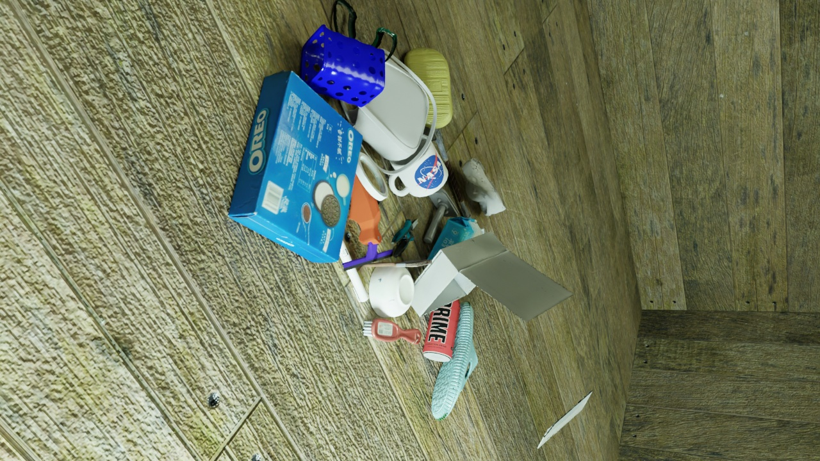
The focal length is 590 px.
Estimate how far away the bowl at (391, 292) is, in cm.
112.1
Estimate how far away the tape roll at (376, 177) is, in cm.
103.4
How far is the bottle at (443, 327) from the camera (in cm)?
127.9
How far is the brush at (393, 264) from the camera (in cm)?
103.3
